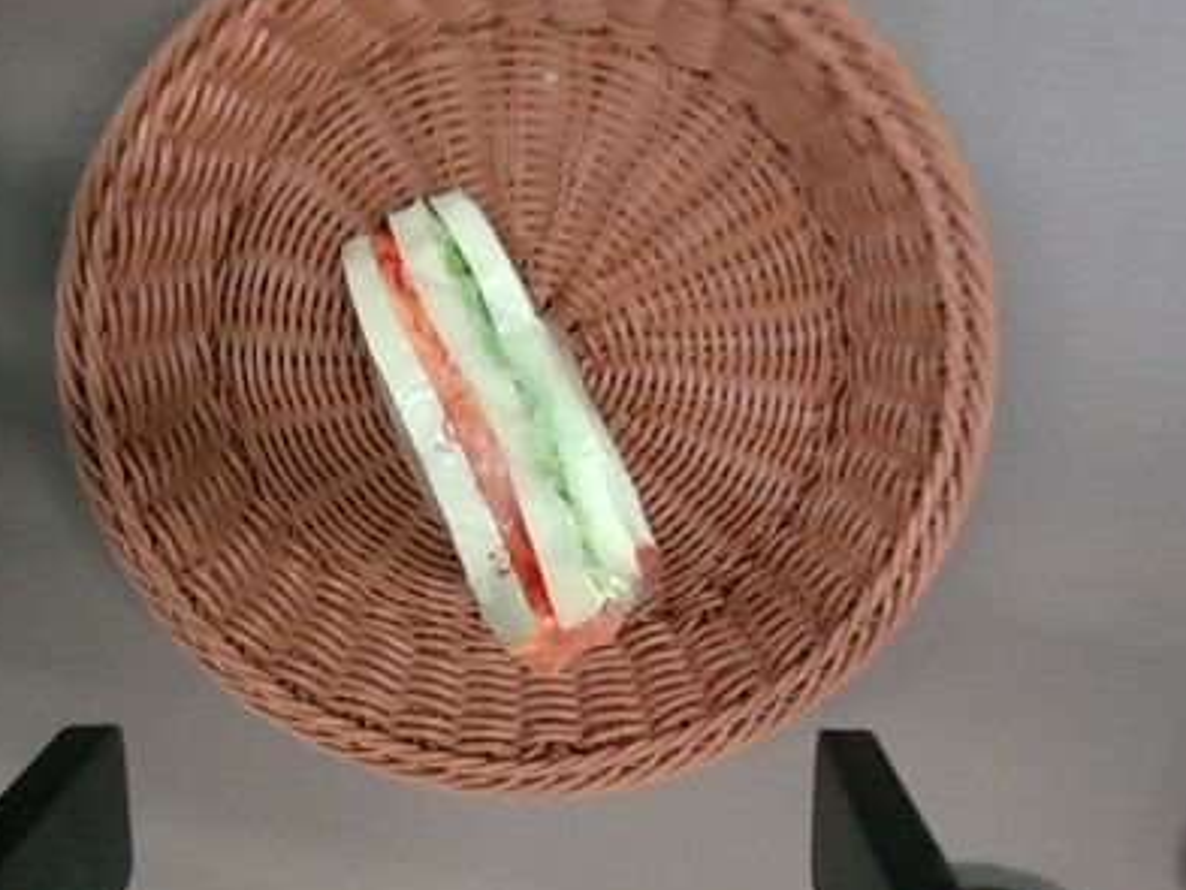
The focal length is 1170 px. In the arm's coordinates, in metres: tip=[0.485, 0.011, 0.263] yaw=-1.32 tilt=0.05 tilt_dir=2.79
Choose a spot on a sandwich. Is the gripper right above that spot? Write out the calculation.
Sandwich: at (520, 469)
Spot straight below the gripper: (536, 435)
Gap right in the image ≈ -0.004 m
Gap up in the image ≈ -0.008 m
Image right, in the arm's axes = (cos(yaw), sin(yaw)) = (cos(-1.32), sin(-1.32)) = (0.248, -0.969)
Image up, in the arm's axes = (-sin(yaw), cos(yaw)) = (0.969, 0.248)
Move = gap right * image right + gap up * image up = -0.004 * (0.248, -0.969) + (-0.008) * (0.969, 0.248) = (-0.009, 0.002) m
New position = tip + move = (0.485, 0.011) + (-0.009, 0.002) = (0.476, 0.013) m
Length of the move = sqrt((-0.009)^2 + 0.002^2) = 0.009 m
Lined up (within 0.02 m)? 0.009 < 0.02, so yes
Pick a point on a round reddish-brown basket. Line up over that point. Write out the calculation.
Round reddish-brown basket: at (722, 188)
Spot straight below the gripper: (536, 435)
Gap right in the image ≈ 0.060 m
Gap up in the image ≈ 0.063 m
Image right, in the arm's axes = (cos(yaw), sin(yaw)) = (cos(-1.32), sin(-1.32)) = (0.248, -0.969)
Image up, in the arm's axes = (-sin(yaw), cos(yaw)) = (0.969, 0.248)
Move = gap right * image right + gap up * image up = 0.060 * (0.248, -0.969) + 0.063 * (0.969, 0.248) = (0.076, -0.043) m
New position = tip + move = (0.485, 0.011) + (0.076, -0.043) = (0.561, -0.032) m
Length of the move = sqrt(0.076^2 + (-0.043)^2) = 0.087 m
Lined up before moving (within 0.02 m)? 0.087 >= 0.02, so no
